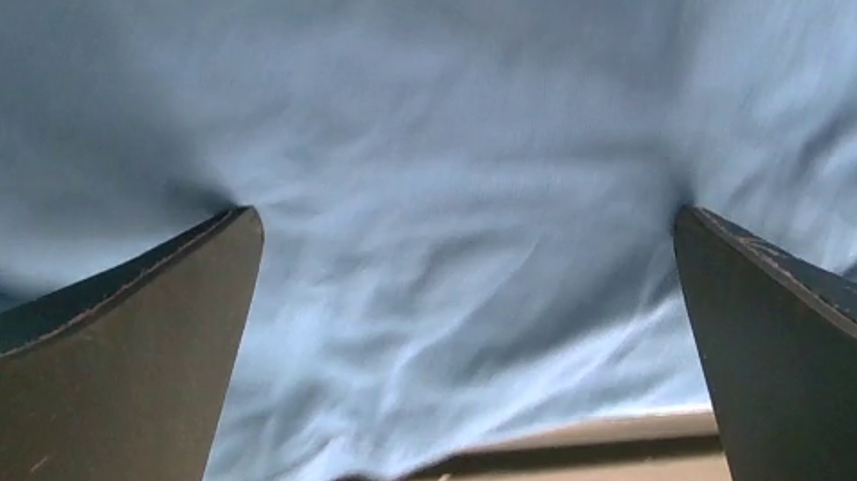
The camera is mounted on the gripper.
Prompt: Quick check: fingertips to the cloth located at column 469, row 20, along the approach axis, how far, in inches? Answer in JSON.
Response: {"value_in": 0.5}

